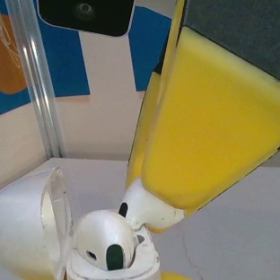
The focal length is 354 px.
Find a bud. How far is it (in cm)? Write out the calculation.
Location: (106, 242)
Opposite edges: (78, 223), (133, 255)
Size in pixels = sqrt((133 - 78)^2 + (255 - 223)^2) = 64 px
Real size: about 1.4 cm
Depth = focal length * real size / size in pixels = 354 * 1.4 / 64 = 7.7 cm
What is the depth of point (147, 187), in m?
0.090
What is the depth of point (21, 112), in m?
0.779
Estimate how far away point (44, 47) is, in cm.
77.6
